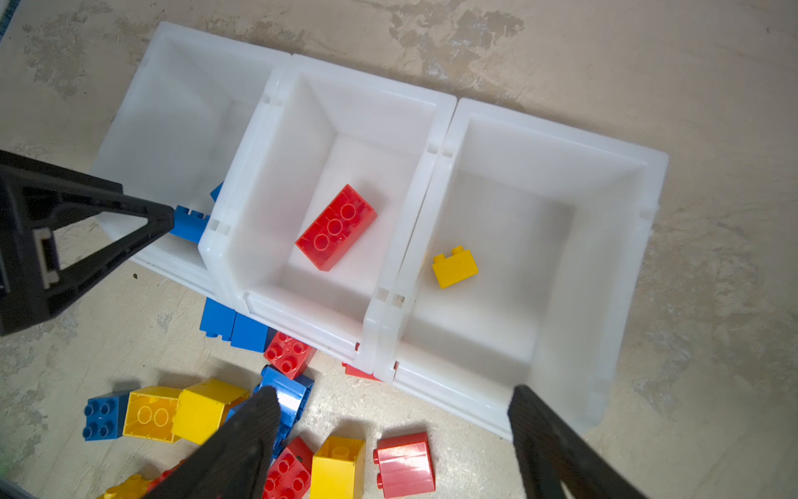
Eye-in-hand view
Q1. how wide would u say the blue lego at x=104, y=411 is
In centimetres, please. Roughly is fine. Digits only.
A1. 3

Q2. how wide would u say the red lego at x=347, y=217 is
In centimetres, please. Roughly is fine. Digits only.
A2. 4

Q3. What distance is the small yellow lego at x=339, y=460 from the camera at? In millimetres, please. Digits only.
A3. 204

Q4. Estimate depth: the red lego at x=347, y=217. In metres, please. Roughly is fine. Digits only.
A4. 0.23

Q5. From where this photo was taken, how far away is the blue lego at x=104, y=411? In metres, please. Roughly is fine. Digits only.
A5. 0.24

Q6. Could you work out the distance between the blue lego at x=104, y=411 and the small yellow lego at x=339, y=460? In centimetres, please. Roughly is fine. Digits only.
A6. 21

